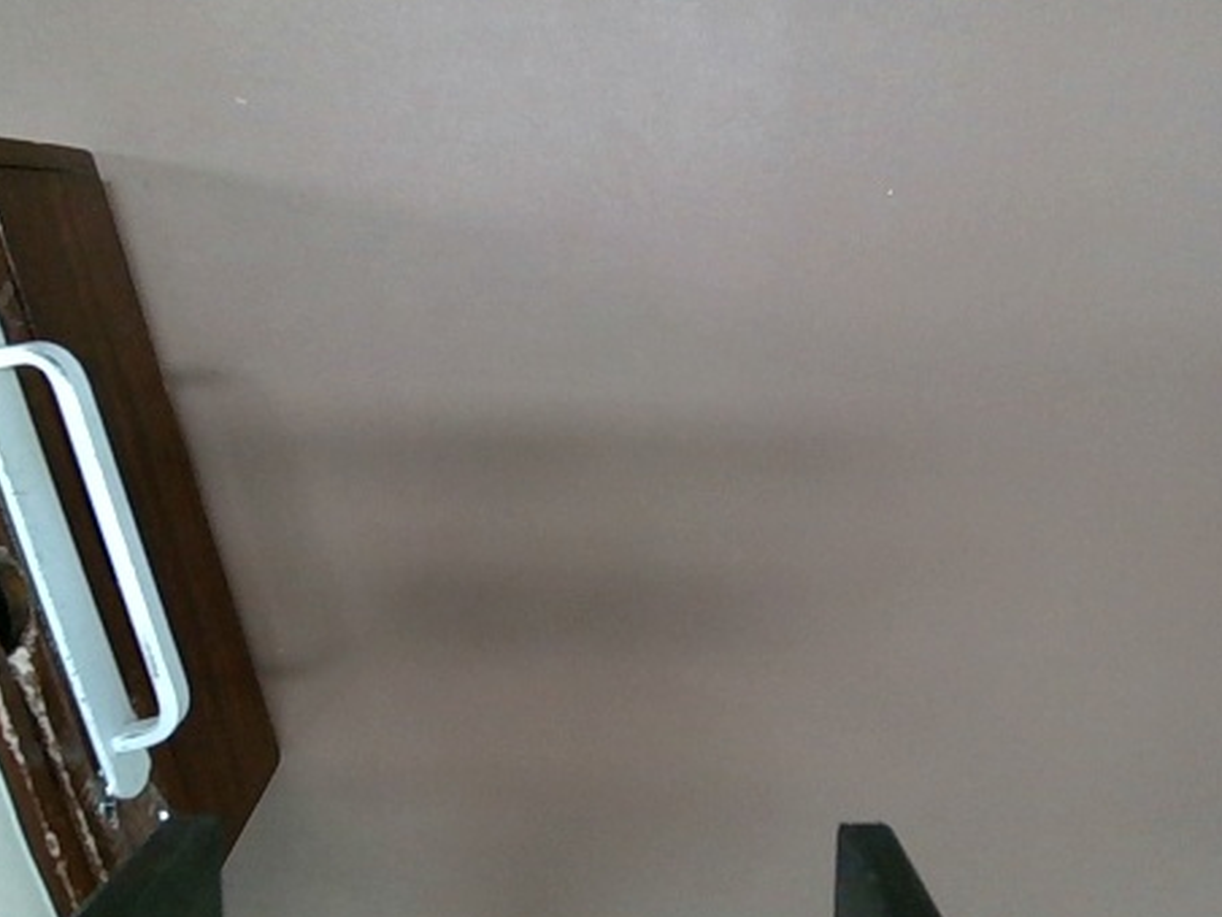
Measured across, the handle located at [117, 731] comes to 43 mm.
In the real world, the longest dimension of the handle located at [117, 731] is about 169 mm.
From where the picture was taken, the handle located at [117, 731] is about 429 mm away.
